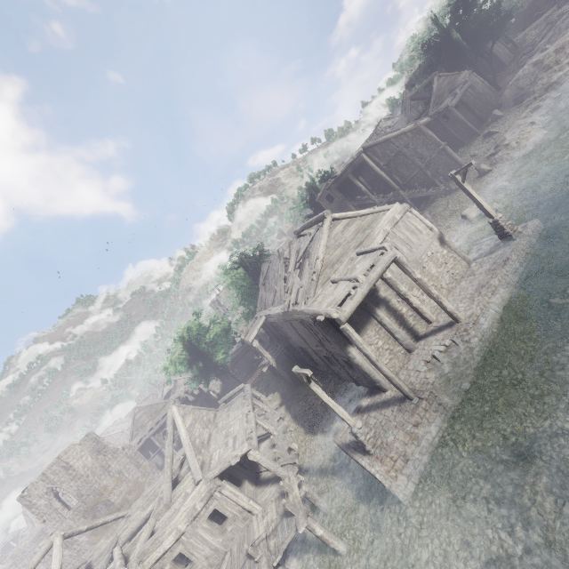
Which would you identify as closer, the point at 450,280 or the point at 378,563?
the point at 378,563

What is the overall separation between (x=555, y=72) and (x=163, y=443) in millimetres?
54834

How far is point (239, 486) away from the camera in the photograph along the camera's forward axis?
14914mm

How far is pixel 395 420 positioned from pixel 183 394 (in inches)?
1315

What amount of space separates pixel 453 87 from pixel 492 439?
4115 cm

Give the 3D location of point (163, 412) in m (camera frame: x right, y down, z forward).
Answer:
(-16.77, 17.75, 39.31)

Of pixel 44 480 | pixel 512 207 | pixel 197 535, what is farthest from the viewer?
pixel 44 480

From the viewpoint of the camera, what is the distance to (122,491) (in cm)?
2684

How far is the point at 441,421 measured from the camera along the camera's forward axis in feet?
39.5

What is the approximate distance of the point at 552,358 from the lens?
10492 millimetres

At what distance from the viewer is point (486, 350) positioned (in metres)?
13.1

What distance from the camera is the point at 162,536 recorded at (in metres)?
13.0

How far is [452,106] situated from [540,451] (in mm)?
35667

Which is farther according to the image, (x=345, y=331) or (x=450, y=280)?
(x=450, y=280)

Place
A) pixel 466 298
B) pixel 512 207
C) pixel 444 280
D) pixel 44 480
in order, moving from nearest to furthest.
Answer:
pixel 466 298 < pixel 444 280 < pixel 512 207 < pixel 44 480

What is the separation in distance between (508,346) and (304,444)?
12832 millimetres

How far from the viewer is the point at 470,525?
8828 mm

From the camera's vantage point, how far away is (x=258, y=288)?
35594 mm

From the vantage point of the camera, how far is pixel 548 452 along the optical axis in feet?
28.1

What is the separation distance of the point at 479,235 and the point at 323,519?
65.9ft

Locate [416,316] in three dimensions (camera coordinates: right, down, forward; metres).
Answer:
(7.46, 1.83, 16.08)

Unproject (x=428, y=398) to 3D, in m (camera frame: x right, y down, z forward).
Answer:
(6.10, 4.86, 12.09)

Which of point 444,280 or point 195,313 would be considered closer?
point 444,280
